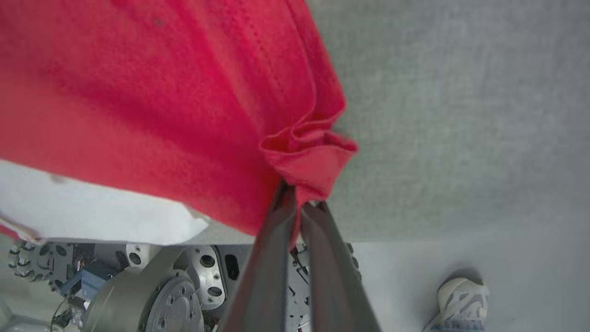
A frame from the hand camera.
Which is further into the scene, the point at (410, 26) or the point at (351, 186)?

the point at (351, 186)

depth from camera for the point at (87, 74)

~0.083 m

What depth does the camera see the point at (116, 70) at?

~0.083 m

From the camera, how far is the point at (198, 120)?

~0.090 m

Camera distance of the point at (299, 35)?

~0.072 m

Please report the distance between the lens and the point at (499, 114).

~0.080 m

What is the direct line distance between the point at (198, 120) and the point at (116, 70)?

~0.035 m

